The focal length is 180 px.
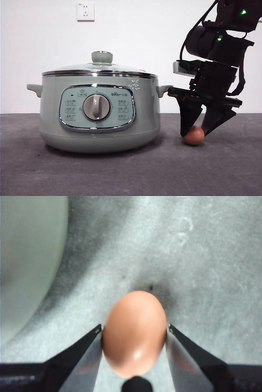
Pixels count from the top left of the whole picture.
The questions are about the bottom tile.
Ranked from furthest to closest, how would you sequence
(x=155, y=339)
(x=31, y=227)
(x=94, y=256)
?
(x=94, y=256) → (x=31, y=227) → (x=155, y=339)

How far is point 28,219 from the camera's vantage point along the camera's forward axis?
0.138 m

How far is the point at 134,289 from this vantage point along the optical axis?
0.496 ft

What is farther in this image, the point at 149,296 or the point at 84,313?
the point at 84,313

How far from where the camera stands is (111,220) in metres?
0.154

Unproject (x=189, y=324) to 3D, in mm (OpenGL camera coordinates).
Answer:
(43, -25, -146)

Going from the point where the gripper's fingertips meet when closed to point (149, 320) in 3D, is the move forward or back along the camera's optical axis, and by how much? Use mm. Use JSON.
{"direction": "back", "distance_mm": 22}

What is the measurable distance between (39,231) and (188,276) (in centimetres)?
11.4

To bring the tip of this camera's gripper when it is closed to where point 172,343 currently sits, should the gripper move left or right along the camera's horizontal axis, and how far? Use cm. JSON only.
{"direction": "right", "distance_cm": 2.3}

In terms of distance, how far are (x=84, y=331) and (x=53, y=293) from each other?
0.043 m

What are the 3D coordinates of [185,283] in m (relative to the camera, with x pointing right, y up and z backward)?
(0.041, 0.008, -0.146)

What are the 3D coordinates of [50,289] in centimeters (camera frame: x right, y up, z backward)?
(-7.3, 0.4, -16.0)

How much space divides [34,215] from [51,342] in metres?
0.102

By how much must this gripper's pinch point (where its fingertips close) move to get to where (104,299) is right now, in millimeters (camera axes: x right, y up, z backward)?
(-25, 20, -21)

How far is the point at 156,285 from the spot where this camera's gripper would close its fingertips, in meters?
0.040

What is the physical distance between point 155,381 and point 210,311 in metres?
0.071

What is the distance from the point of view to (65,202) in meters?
0.124

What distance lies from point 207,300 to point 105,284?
0.271 feet

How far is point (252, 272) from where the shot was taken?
14.0 centimetres

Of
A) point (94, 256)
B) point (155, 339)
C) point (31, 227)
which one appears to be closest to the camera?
point (155, 339)

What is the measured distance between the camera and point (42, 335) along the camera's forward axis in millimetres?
161

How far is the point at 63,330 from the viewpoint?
0.159 metres

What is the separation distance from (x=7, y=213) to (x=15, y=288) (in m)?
0.066

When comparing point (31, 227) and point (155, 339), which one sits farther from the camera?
point (31, 227)

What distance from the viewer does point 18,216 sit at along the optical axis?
0.143 meters

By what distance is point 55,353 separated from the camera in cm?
15.9

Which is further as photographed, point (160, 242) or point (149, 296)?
point (160, 242)
